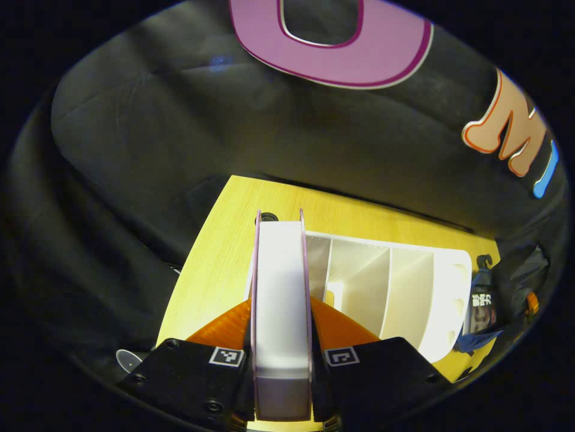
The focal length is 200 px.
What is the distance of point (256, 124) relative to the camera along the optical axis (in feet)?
0.970

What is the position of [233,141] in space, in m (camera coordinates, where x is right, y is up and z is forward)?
(-0.105, 0.167, 0.344)

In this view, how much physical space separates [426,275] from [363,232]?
0.222 meters

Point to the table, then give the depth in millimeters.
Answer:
(217, 264), 349 millimeters

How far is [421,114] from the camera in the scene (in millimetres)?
185

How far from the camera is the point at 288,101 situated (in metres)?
0.238

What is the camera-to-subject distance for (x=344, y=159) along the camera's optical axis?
1.092 ft

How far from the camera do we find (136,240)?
0.416m

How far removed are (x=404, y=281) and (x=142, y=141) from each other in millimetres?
546

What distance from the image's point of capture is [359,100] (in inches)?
8.07

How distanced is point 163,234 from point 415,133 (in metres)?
0.638

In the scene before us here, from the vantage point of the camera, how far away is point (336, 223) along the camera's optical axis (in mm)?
431

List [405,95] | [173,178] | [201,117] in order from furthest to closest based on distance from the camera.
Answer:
[173,178] > [201,117] > [405,95]

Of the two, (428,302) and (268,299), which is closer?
(268,299)

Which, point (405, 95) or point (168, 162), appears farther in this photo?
point (168, 162)

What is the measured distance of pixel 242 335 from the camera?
80 millimetres

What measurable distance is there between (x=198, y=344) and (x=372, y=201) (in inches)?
19.16

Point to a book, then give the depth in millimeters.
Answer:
(281,300), 108 millimeters

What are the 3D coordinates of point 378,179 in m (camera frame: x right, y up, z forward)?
(0.187, 0.085, 0.357)
